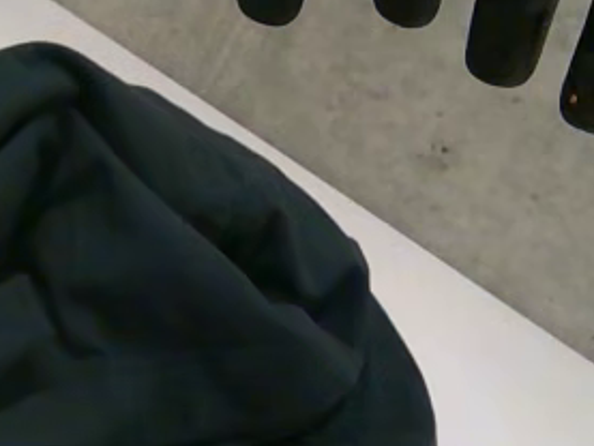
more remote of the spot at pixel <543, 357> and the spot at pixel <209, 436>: The spot at pixel <543, 357>.
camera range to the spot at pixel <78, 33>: 75.6 cm.
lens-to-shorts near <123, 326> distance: 27.7 cm.
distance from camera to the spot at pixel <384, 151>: 72.9 cm.
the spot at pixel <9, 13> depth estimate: 70.7 cm.
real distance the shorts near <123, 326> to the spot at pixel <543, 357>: 44.6 cm.
